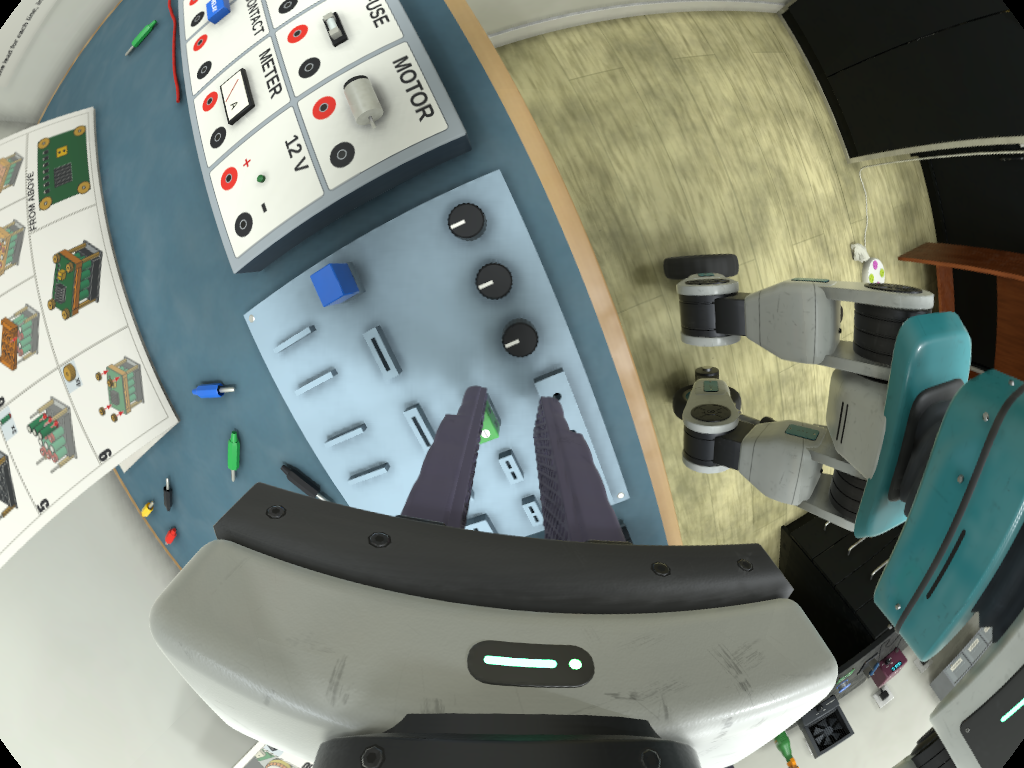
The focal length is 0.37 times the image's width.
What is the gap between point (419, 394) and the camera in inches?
9.69

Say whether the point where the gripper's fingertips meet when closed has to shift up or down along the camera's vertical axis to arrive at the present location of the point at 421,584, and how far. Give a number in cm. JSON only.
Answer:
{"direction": "down", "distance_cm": 2.0}

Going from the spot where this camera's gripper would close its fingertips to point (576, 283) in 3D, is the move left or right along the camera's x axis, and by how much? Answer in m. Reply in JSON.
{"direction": "right", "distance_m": 0.042}

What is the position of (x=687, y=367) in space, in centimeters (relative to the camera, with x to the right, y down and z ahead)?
(54.2, -5.1, 107.4)

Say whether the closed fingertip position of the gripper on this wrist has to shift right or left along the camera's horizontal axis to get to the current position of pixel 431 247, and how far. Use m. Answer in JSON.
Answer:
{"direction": "left", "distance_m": 0.049}

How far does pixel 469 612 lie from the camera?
0.175ft

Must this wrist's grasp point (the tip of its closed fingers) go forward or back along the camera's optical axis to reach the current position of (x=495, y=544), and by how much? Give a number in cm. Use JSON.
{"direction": "back", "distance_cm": 13.6}

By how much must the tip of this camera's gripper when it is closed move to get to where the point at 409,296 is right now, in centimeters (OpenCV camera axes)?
(-6.4, -7.1, 1.9)

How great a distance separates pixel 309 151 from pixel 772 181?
51.30 inches

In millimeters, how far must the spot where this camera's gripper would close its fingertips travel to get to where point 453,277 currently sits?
90

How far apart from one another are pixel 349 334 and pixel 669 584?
0.232 metres

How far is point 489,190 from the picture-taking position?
0.679 ft

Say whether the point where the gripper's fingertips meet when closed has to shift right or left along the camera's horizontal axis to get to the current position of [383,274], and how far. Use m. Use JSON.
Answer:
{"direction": "left", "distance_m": 0.081}

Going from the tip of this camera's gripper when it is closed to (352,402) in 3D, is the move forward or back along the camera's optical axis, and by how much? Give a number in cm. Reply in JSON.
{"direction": "forward", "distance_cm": 4.0}

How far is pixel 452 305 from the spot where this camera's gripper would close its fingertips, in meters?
0.077

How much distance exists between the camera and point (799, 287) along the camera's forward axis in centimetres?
41.7

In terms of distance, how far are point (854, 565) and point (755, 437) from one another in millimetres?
1103

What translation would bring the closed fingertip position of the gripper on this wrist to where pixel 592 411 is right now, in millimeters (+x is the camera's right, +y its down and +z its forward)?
(55, 3, 42)

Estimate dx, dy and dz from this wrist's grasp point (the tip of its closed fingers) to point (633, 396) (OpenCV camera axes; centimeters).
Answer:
(8.6, -0.7, 4.6)

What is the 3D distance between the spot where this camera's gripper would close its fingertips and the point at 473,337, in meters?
0.057
